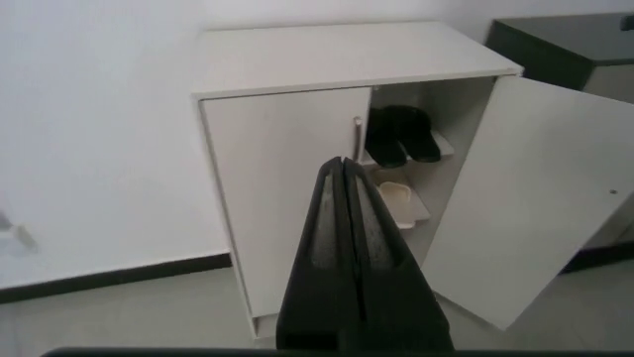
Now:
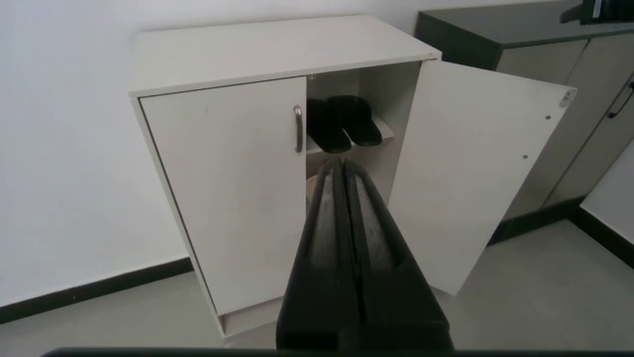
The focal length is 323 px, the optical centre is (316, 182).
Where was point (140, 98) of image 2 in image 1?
[202, 100]
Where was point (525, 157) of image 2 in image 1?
[613, 192]
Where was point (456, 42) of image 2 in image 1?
[539, 56]
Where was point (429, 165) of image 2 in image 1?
[492, 188]
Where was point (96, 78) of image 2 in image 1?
[161, 74]
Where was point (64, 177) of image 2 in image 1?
[124, 166]
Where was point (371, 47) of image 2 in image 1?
[443, 58]
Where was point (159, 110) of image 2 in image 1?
[220, 113]
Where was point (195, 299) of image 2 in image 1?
[231, 296]
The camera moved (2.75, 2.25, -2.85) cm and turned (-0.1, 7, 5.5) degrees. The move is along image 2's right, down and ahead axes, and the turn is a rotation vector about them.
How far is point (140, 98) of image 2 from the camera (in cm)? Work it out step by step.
Match in image 1: (202, 100)
Lens distortion: small
Corrected for the turn = (202, 100) rotated by (0.1, -7, -5.5) degrees = (147, 109)
Shift in y = 109 - 98 = 11 px
Pixels from centre = 109 - 182 = -73 px
Depth = (focal length × move down - pixels from centre × move ahead) / shift = (323 × 2.25 - (-73) × (-2.85)) / 11 = (726.75 - 208.05) / 11 = 518.7 / 11 = 47.2 cm
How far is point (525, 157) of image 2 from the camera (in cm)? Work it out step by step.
Match in image 1: (613, 192)
Lens distortion: small
Corrected for the turn = (613, 192) rotated by (0.1, -7, -5.5) degrees = (547, 166)
Shift in x = 547 - 525 = 22 px
Pixels from centre = 547 - 316 = 231 px
Depth = (focal length × move right - pixels from centre × move ahead) / shift = (323 × 2.75 - 231 × (-2.85)) / 22 = (888.25 - (-658.35)) / 22 = 1546.6 / 22 = 70.3 cm
